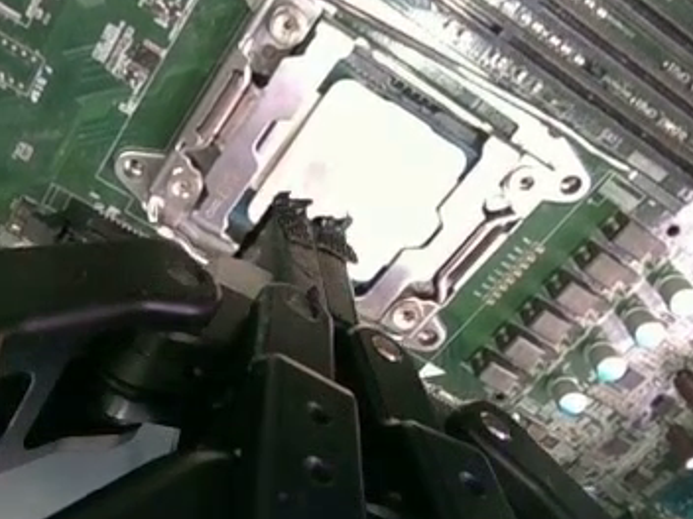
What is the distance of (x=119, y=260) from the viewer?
0.103 meters

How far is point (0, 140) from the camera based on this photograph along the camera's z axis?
18.6cm

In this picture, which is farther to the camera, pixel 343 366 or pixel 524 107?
pixel 524 107

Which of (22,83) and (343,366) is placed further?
(22,83)

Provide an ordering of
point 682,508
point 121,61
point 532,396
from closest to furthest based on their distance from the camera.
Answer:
point 121,61 < point 532,396 < point 682,508

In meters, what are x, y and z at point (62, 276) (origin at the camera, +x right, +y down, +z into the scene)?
(-0.035, 0.002, 0.093)

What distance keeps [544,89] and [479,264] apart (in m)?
0.046

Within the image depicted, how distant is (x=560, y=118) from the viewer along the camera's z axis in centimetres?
19.6

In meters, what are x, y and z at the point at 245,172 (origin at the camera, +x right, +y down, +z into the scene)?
(-0.025, -0.021, 0.188)

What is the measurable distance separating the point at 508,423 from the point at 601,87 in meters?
0.097

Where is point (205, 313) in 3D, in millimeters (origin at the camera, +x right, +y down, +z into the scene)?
(-20, 7, 107)

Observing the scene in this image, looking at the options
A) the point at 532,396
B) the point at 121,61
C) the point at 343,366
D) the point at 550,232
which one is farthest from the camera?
the point at 532,396

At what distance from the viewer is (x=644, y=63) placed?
18.7 cm

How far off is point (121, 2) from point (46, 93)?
29mm

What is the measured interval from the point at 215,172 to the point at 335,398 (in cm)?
10.3

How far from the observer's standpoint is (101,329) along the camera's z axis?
93 millimetres

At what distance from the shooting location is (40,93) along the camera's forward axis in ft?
0.596

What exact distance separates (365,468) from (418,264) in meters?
0.104

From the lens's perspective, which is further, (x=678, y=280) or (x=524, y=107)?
(x=678, y=280)

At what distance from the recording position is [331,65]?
0.583 ft

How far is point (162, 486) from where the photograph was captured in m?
0.077

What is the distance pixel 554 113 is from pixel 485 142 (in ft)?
0.061

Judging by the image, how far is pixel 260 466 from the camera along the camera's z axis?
0.254 ft
